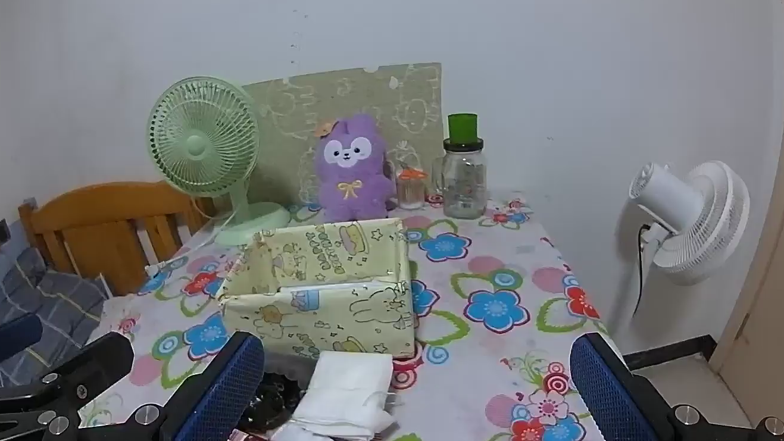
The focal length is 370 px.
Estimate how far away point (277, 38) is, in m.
0.645
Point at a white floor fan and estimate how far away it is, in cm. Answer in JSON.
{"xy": [699, 213], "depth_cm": 59.1}
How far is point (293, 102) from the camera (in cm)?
70.8
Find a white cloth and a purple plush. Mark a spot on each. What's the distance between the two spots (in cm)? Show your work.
White cloth: pixel (342, 404), depth ≈ 26.6 cm
Purple plush: pixel (355, 189), depth ≈ 65.5 cm
Gap across the image ≈ 21.9 cm
Depth gap = 65.5 − 26.6 = 38.9 cm
Total distance = √(gap across the image² + depth gap²) = √(21.9² + 38.9²) = 44.6 cm
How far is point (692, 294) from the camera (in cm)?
96.8
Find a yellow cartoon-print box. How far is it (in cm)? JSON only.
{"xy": [296, 305], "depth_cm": 32.5}
